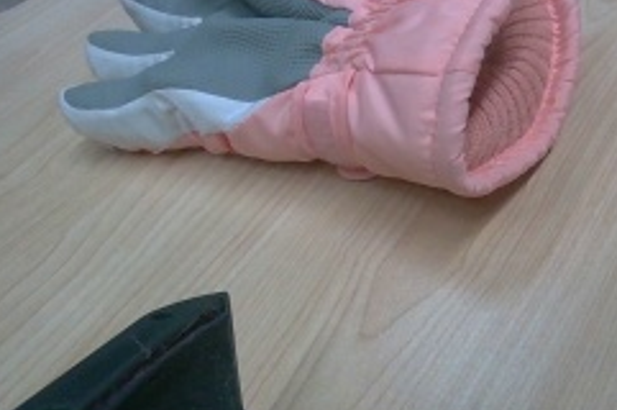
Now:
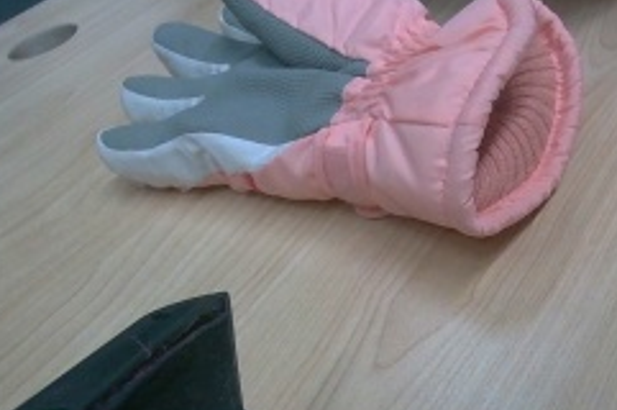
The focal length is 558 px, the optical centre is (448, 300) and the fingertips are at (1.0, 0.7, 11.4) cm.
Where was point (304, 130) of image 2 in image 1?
[282, 85]
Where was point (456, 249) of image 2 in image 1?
[447, 211]
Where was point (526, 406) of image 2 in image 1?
[522, 376]
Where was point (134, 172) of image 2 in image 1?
[101, 134]
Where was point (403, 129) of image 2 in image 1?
[387, 80]
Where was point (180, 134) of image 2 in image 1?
[149, 91]
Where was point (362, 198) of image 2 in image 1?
[345, 158]
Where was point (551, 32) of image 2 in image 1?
out of view
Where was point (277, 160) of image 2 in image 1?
[254, 117]
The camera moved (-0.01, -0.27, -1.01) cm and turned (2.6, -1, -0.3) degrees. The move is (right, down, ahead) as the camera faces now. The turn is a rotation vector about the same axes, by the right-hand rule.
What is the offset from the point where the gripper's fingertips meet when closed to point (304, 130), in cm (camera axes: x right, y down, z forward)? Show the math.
Same point in image 1: (282, 85)
Lens distortion: small, but the shift is too small to rely on once the turn is undone
Estimated depth ≈ 19.0 cm
Right of the camera = (x − centre x) × depth / focal length = (304 − 448) × 19.0 / 558 = -4.9 cm
Down from the camera = (y − centre y) × depth / focal length = (130 − 300) × 19.0 / 558 = -5.8 cm
From the fingertips = (right, down, depth) − fingertips = (-4.9, -5.8, 19.0) − (1.0, 0.7, 11.4) = (-5.9, -6.5, 7.6) cm
Between the fingers? no
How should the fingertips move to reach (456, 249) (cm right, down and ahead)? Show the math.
Same point in image 1: (447, 211)
Lens distortion: small
Without the rotation = (447, 211) rotated by (-2.6, 1, 0.3) degrees = (457, 237)
Disparity in y = 237 − 249 = -12 px
Pixels from centre = 237 − 300 = -63 px
Depth = (focal length × move down − pixels from centre × move ahead) / disparity = (558 × (-0.27) − (-63) × (-1.01)) / (-12) = (-150.66 − 63.63) / (-12) = -214.29 / (-12) = 17.9 cm
Right of the camera = (x − centre x) × depth / focal length = (456 − 448) × 17.9 / 558 = 0.3 cm
Down from the camera = (y − centre y) × depth / focal length = (249 − 300) × 17.9 / 558 = -1.6 cm
From the fingertips = (right, down, depth) − fingertips = (0.3, -1.6, 17.9) − (1.0, 0.7, 11.4) = (-0.7, -2.3, 6.5) cm
Between the fingers? no
